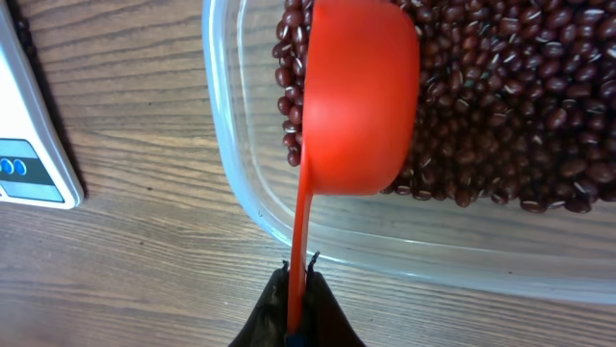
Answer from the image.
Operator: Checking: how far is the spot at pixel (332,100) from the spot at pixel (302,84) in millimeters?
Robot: 42 millimetres
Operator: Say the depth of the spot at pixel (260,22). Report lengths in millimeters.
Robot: 162 millimetres
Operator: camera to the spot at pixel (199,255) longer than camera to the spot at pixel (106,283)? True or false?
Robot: False
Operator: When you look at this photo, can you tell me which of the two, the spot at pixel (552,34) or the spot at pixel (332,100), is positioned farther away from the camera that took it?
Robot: The spot at pixel (552,34)
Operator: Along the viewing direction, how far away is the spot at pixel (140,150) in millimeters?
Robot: 221 millimetres
